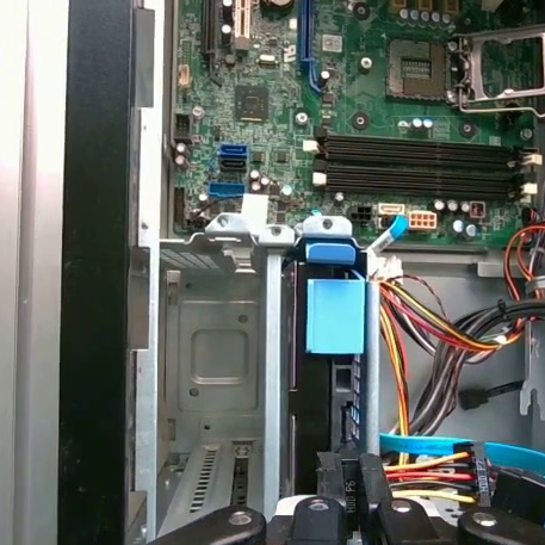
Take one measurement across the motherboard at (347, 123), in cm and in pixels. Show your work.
Real size: about 24.4 cm
Opposite edges: (174, 123), (533, 123)
Size in pixels = 533 - 174 = 359 px
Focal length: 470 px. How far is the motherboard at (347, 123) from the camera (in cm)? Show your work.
Distance from the camera = focal length * real size / size in pixels = 470 * 24.4 / 359 = 31.9 cm
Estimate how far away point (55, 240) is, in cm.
30.5
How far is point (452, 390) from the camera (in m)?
0.271
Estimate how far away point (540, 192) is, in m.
0.337
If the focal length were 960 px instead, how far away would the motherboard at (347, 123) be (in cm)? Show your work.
Distance from the camera = focal length * real size / size in pixels = 960 * 24.4 / 359 = 65.2 cm
